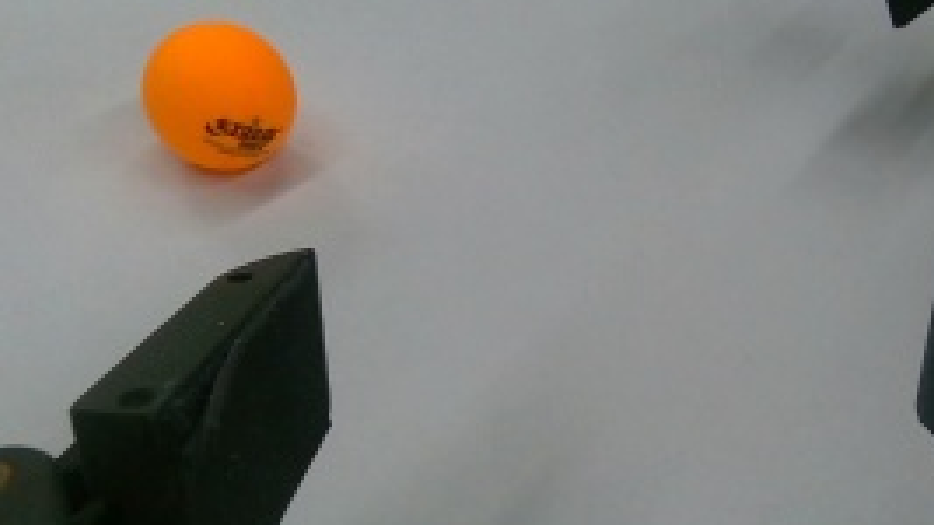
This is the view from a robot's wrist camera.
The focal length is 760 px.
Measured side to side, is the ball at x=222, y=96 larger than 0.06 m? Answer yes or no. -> No.
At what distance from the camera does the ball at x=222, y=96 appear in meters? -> ~0.197 m.
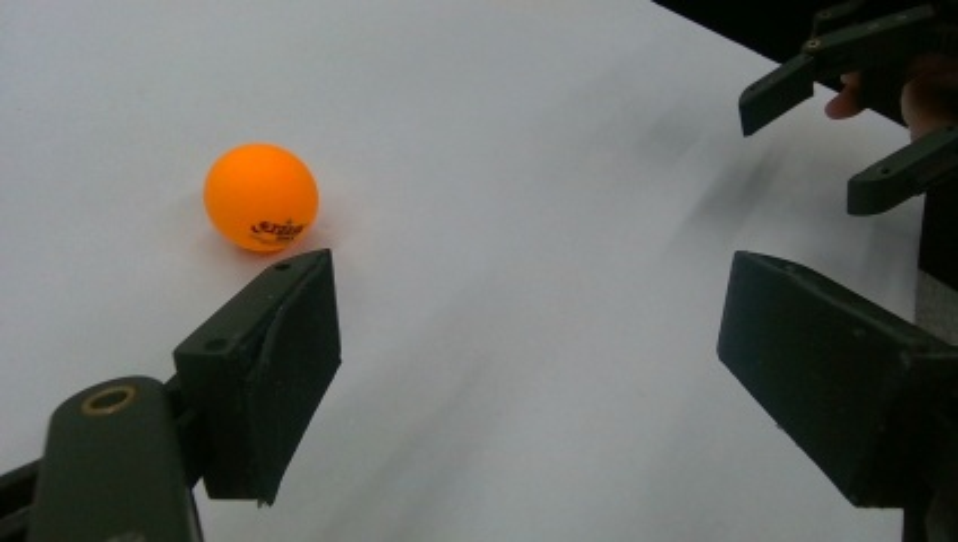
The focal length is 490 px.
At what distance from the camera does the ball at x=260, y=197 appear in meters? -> ~0.171 m.
